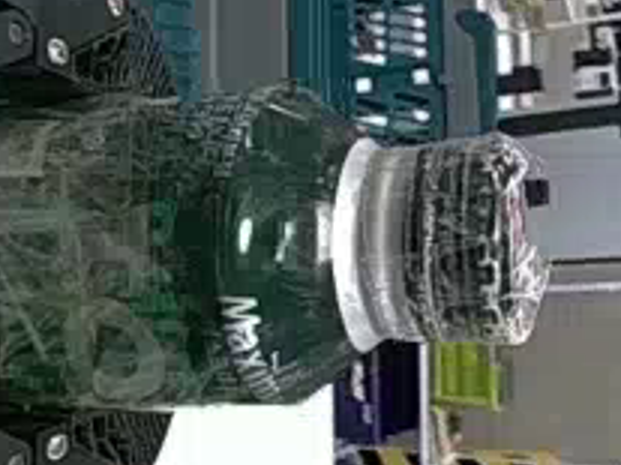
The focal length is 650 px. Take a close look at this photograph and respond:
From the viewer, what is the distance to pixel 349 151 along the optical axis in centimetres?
13.2

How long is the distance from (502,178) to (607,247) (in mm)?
2167

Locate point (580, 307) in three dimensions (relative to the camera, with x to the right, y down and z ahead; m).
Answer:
(0.910, 0.254, 2.086)

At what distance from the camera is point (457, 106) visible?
0.536 meters

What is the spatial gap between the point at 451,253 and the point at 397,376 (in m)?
2.109

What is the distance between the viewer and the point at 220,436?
0.608 meters

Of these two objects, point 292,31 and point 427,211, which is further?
point 292,31

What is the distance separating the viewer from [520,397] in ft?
7.055

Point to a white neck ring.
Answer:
[361, 247]

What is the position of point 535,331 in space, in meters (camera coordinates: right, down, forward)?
(0.775, 0.342, 2.154)

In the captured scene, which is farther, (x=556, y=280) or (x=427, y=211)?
(x=556, y=280)

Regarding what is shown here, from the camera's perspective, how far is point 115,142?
5.44 inches

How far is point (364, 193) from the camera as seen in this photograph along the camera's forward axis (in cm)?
12.7

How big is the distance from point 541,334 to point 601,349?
8.12 inches

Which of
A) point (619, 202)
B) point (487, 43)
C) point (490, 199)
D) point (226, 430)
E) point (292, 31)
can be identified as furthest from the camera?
point (619, 202)

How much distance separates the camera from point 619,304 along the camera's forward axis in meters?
2.018

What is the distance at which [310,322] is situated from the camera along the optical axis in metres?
0.124

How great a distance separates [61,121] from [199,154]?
1.50 inches
